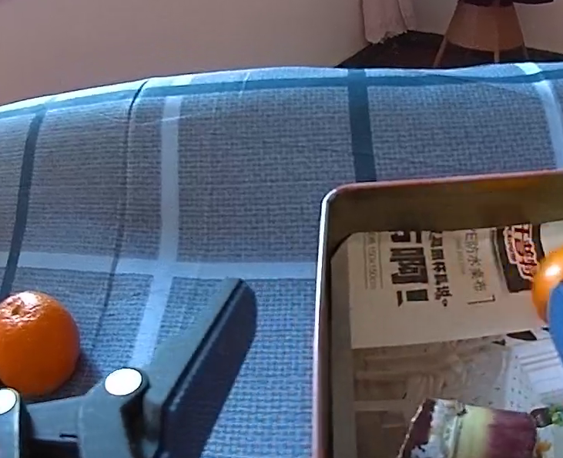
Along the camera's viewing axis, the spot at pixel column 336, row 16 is 1979mm out.
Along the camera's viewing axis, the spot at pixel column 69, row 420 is 76mm out.
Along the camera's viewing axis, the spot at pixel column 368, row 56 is 2167mm out.
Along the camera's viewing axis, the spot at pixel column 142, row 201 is 253mm out.
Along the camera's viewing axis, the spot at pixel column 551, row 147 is 213mm out.
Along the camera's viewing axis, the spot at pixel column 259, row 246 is 236mm out.
